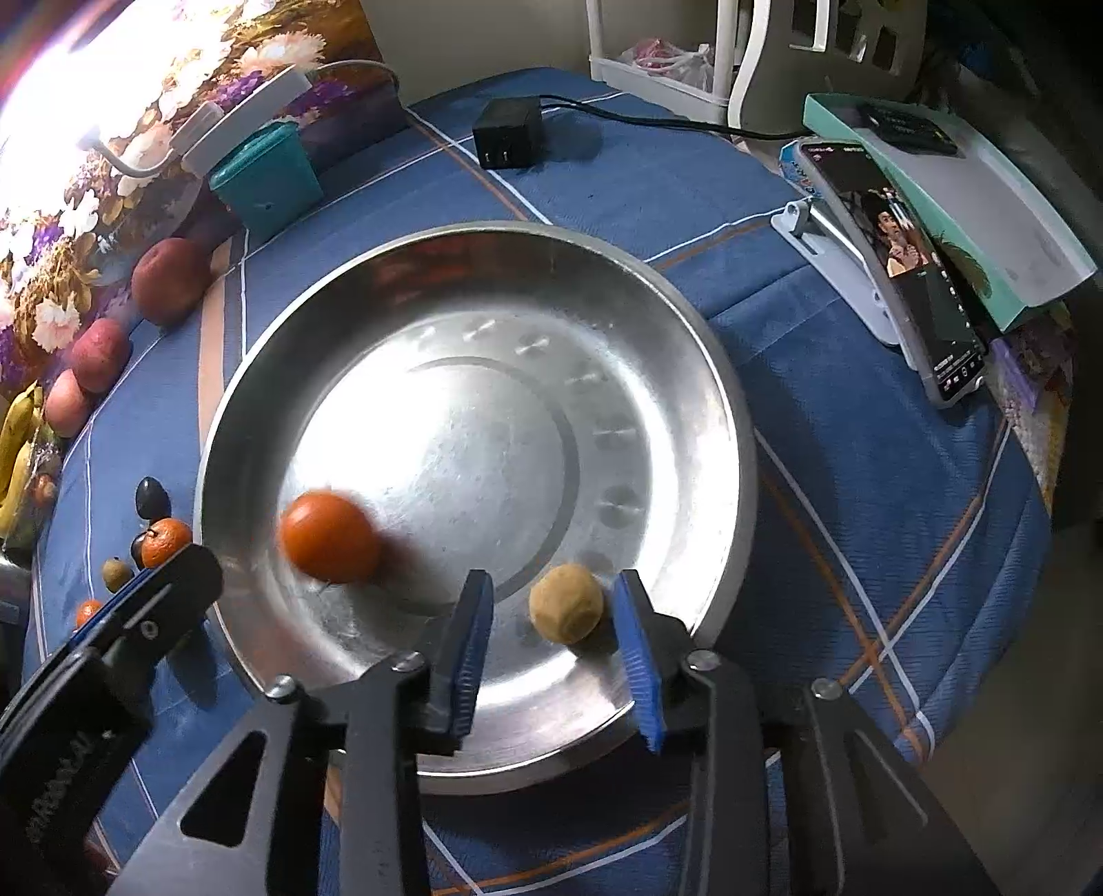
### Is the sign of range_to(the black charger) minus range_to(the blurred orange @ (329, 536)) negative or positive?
Positive

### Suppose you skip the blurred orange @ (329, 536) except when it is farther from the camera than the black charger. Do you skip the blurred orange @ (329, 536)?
Yes

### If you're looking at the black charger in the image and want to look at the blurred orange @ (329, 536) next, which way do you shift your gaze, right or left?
Left

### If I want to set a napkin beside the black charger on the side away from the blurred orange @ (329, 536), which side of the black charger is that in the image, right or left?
Right

